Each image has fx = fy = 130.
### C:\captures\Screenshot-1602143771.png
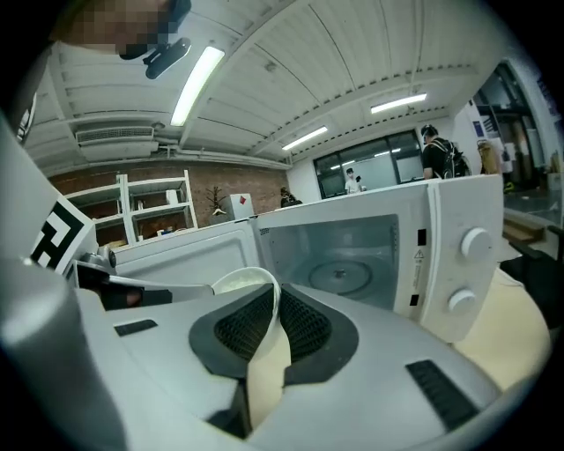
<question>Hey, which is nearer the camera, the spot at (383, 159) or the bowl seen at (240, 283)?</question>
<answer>Should be the bowl seen at (240, 283).</answer>
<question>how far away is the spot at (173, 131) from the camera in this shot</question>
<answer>1.76 m.</answer>
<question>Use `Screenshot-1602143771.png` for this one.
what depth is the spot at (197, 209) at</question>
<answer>The camera is 2.56 m from the spot at (197, 209).</answer>
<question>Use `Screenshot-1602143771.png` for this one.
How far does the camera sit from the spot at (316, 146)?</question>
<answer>4.11 m from the camera.</answer>
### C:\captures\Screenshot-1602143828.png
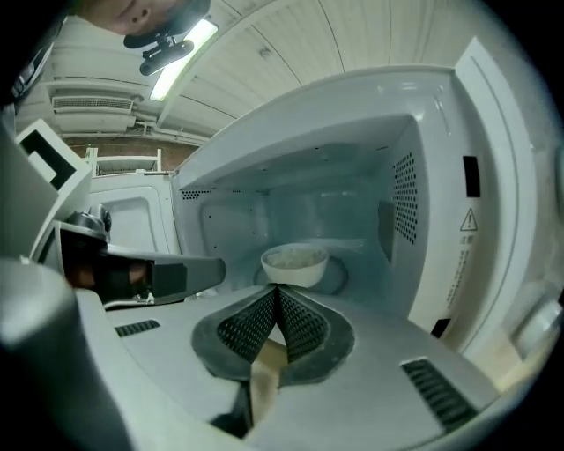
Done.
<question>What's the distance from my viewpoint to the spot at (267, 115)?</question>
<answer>0.09 m.</answer>
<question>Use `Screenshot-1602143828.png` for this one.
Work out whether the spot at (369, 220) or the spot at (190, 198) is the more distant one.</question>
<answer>The spot at (369, 220) is farther.</answer>
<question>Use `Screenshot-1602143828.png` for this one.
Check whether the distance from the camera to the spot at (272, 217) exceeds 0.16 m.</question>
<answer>yes</answer>
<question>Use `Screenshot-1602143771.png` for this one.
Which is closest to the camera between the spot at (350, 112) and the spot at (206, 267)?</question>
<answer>The spot at (206, 267) sits closer.</answer>
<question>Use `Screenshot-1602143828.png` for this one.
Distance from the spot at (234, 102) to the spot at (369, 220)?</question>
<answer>Approximately 2.86 m.</answer>
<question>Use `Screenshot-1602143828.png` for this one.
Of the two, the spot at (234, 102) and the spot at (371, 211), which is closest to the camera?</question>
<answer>It looks like the spot at (371, 211) is nearer.</answer>
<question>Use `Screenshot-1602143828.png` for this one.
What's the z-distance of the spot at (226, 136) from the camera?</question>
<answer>The camera is 0.12 m from the spot at (226, 136).</answer>
